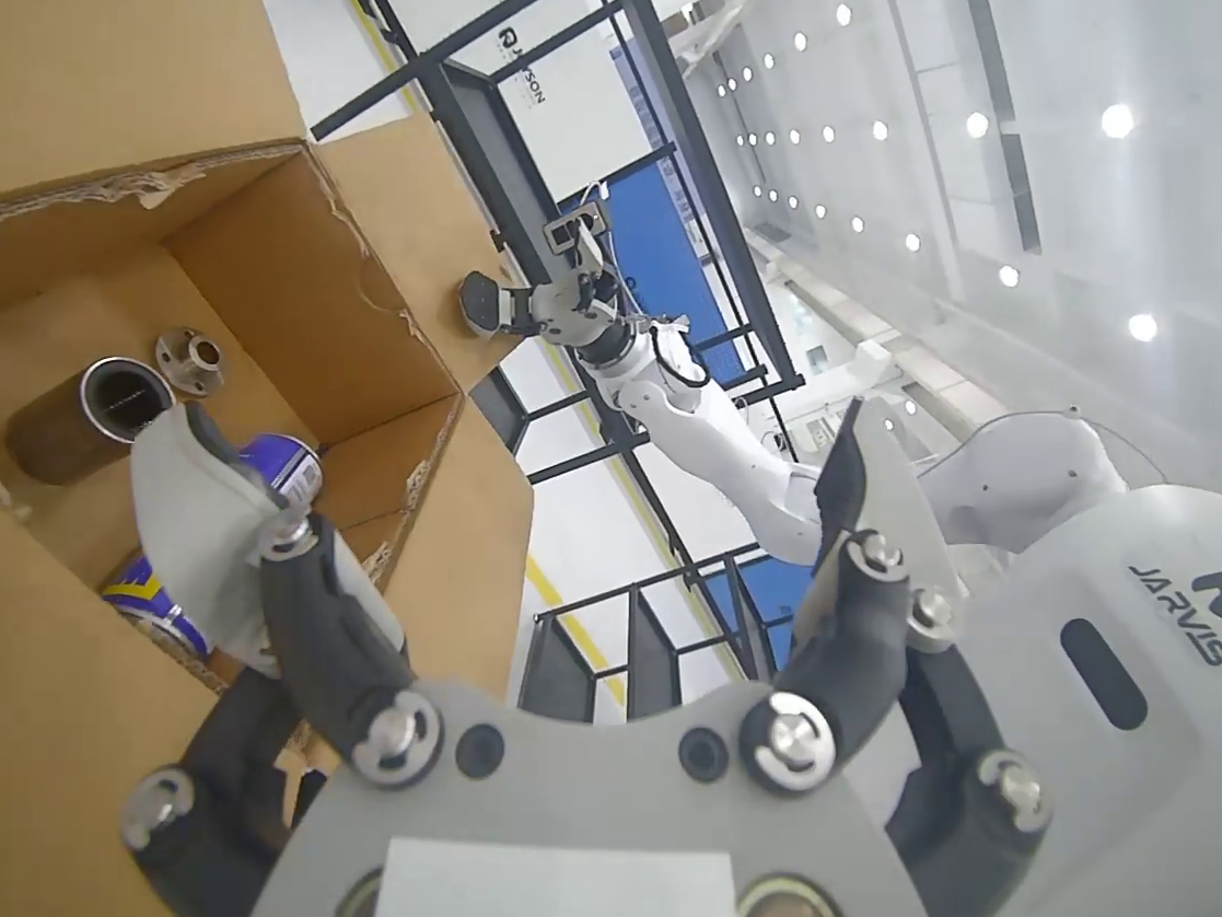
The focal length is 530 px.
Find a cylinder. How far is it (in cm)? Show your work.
Position in the image: (82, 422)
Edge pixels: (65, 381), (114, 461)
Size in pixels = sqrt((114 - 65)^2 + (461 - 381)^2) = 94 px
Actual size ≈ 4.6 cm
Depth = focal length * actual size / size in pixels = 530 * 4.6 / 94 = 25.9 cm
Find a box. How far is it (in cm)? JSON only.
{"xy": [126, 178], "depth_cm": 22.4}
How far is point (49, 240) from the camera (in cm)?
22.2
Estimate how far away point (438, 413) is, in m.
0.428
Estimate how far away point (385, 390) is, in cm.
43.1
